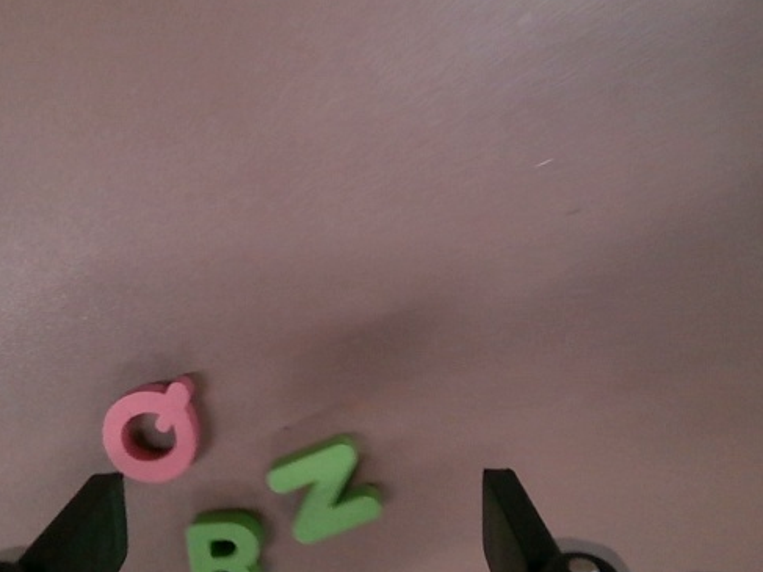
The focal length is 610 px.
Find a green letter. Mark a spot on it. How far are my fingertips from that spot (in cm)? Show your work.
Where the fingertips would meet: at (303, 481), depth ≈ 16.4 cm
Green letter: at (223, 539), depth ≈ 21.6 cm
Ahead = object depth - fingertip depth = 21.6 - 16.4 = 5.2 cm
Right of the fingertips ≈ -3.2 cm
Down from the fingertips ≈ 4.0 cm
Total distance = sqrt(ahead^2 + right^2 + down^2) = sqrt(5.2^2 + (-3.2)^2 + 4.0^2) = 7.3 cm
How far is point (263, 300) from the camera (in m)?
0.206
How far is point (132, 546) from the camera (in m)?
0.221
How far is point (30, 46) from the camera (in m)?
0.197
